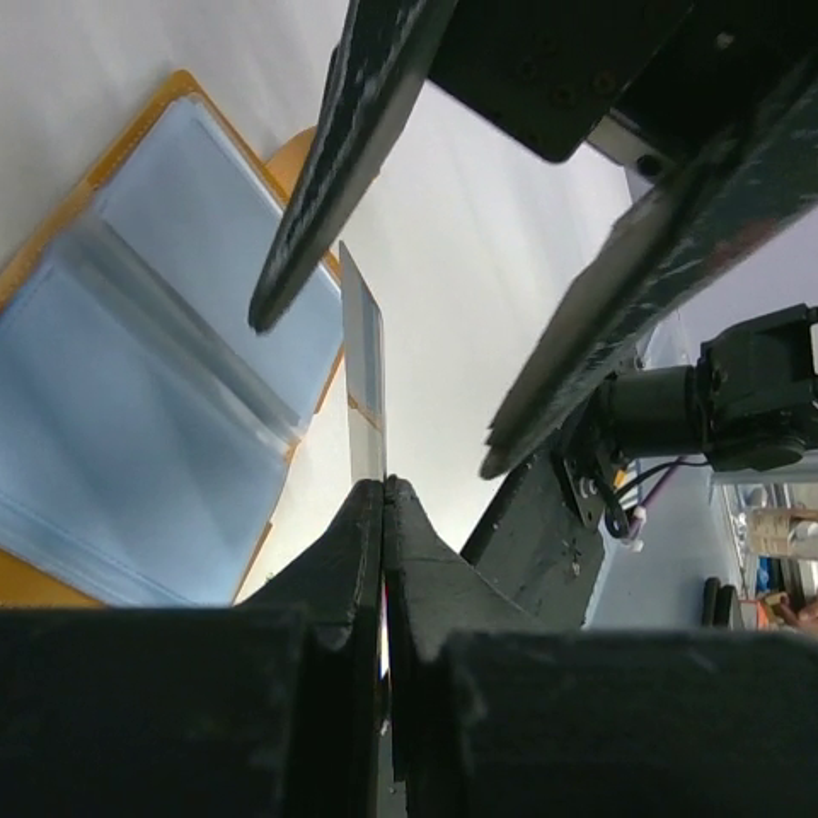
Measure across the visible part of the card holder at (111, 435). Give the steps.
Real span ≈ 9.4 cm
Edges: (27, 280), (285, 473)
Span in pixels = sqrt((285 - 27)^2 + (473 - 280)^2) = 322 px
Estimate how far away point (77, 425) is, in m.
0.16
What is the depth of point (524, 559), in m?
0.36
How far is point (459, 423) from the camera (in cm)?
32.8
